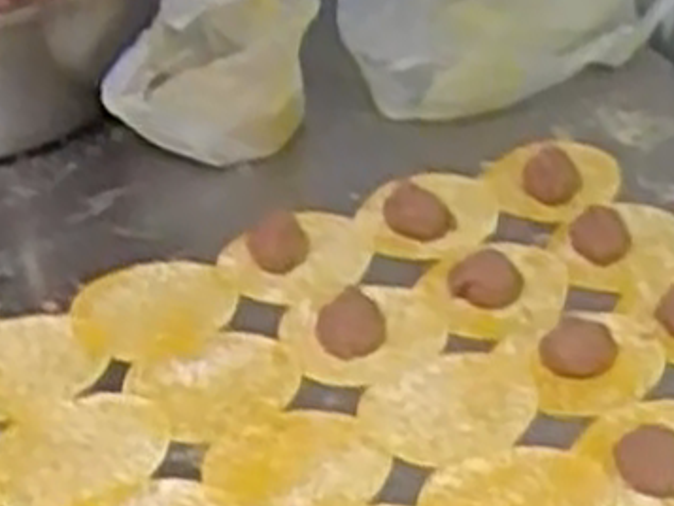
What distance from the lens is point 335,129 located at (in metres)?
1.050

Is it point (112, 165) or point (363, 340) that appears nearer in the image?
point (363, 340)

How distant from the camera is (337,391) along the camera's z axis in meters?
0.766

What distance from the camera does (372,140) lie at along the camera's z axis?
1.028 meters

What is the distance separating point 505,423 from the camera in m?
0.736

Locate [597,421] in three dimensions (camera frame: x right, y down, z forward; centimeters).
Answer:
(12.6, 8.2, 72.8)

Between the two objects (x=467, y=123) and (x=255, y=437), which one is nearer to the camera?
(x=255, y=437)

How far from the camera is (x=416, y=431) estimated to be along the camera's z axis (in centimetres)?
73.7

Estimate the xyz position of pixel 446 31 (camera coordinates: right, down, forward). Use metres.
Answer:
(0.077, -0.156, 1.056)

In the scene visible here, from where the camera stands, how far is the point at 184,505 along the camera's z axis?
716 mm

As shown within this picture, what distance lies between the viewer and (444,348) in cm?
79.4

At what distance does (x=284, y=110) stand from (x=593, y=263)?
0.782 ft

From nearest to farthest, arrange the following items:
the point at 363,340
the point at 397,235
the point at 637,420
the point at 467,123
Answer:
the point at 637,420 → the point at 363,340 → the point at 397,235 → the point at 467,123

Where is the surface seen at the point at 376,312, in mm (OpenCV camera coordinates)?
(21, 32, 814)

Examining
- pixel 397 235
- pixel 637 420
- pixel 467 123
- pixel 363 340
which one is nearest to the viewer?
pixel 637 420

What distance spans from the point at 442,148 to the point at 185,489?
352 millimetres

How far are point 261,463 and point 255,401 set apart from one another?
0.144 ft

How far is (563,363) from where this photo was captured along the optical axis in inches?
30.33

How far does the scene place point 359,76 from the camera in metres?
1.010

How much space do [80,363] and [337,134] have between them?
313 millimetres

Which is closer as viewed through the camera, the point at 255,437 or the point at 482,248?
the point at 255,437

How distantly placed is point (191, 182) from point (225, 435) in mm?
241

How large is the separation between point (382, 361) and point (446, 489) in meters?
0.098
